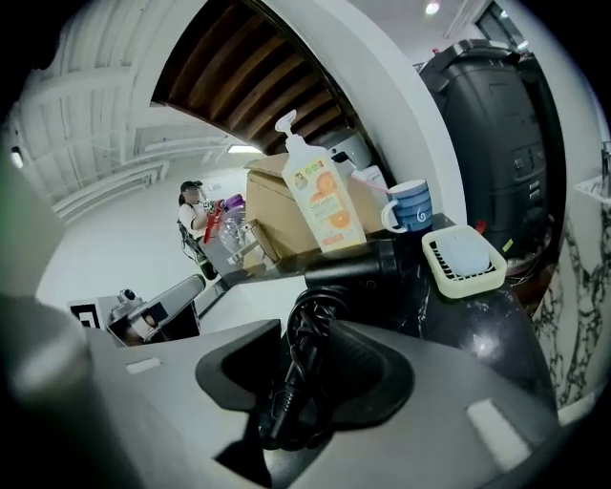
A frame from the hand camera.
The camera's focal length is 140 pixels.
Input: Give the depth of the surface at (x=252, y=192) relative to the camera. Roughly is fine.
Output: about 383 mm
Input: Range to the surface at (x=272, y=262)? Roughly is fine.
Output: about 472 mm
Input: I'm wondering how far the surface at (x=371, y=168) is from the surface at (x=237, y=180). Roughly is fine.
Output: about 3073 mm
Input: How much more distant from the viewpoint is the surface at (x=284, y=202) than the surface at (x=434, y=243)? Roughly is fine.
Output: about 196 mm
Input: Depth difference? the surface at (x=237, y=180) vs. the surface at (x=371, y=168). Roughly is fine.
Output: about 2120 mm
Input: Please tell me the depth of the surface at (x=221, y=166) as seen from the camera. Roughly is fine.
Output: about 2680 mm
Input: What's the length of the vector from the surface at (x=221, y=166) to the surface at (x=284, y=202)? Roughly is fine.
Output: about 3340 mm
